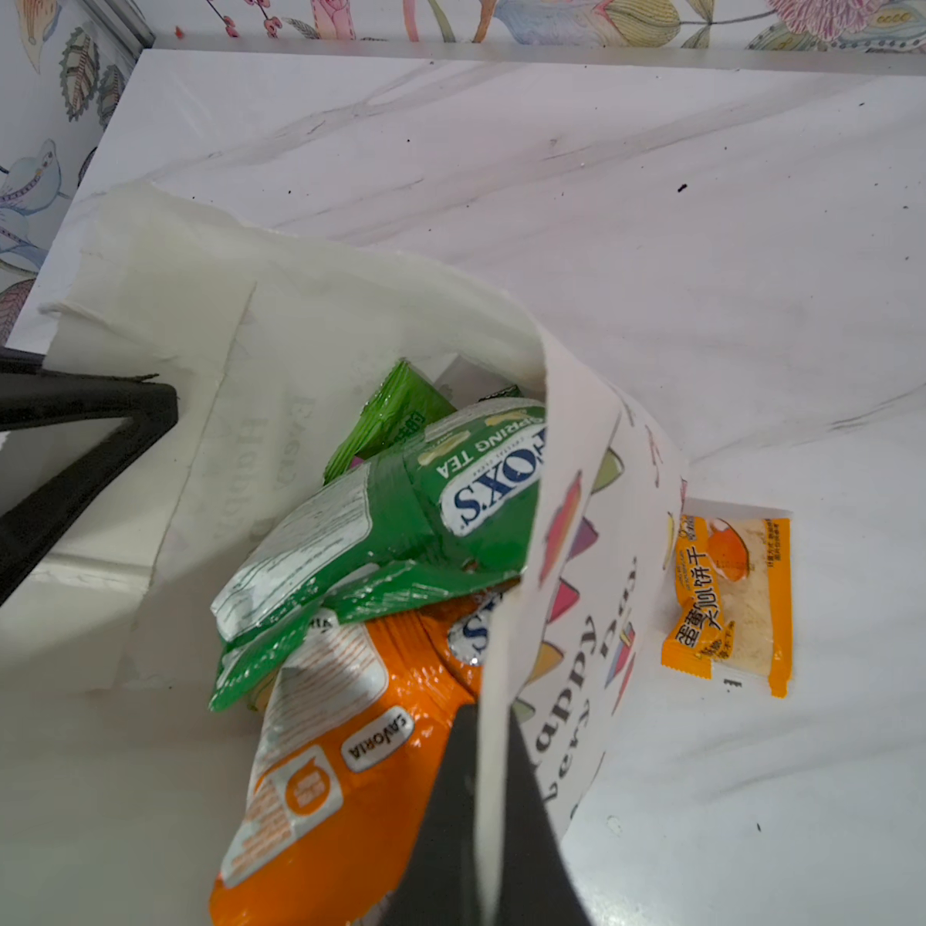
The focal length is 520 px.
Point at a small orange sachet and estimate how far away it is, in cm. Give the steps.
Pixel: (732, 600)
Edge pixels: (674, 590), (791, 605)
Size in pixels = sqrt((791 - 674)^2 + (605 - 590)^2) = 118 px
True size: about 6.8 cm
Depth = focal length * true size / size in pixels = 520 * 6.8 / 118 = 30.0 cm
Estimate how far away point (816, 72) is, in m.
0.41
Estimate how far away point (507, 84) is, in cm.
47.3
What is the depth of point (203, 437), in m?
0.20
